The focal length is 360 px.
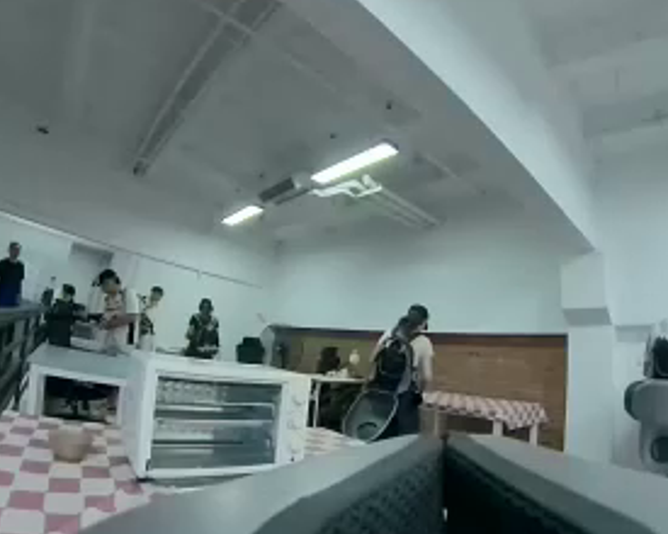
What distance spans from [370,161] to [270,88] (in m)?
1.287

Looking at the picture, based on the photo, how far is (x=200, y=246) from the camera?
21.375ft

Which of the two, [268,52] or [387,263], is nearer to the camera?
[268,52]

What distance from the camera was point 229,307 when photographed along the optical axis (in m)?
6.689

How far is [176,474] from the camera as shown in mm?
786

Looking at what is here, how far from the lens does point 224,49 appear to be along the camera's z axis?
10.274 feet

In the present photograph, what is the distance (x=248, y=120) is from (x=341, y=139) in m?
1.098

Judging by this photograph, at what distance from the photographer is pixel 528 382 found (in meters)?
3.128

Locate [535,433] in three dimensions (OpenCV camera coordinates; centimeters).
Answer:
(175.7, 156.1, 281.2)

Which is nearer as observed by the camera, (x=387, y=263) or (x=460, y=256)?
(x=460, y=256)

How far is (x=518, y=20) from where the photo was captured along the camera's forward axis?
6.499 feet

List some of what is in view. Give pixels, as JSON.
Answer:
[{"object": "oven", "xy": [217, 418]}]

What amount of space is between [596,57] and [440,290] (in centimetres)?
295.4

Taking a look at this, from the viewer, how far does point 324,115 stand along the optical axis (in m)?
3.842

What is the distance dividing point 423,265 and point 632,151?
273.2 cm

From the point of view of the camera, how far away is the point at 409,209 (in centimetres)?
421.2

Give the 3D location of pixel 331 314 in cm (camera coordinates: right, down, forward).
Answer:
(-5.0, 71.9, 564.1)

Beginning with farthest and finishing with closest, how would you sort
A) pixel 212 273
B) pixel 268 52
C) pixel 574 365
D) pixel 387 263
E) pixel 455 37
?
1. pixel 212 273
2. pixel 387 263
3. pixel 268 52
4. pixel 574 365
5. pixel 455 37
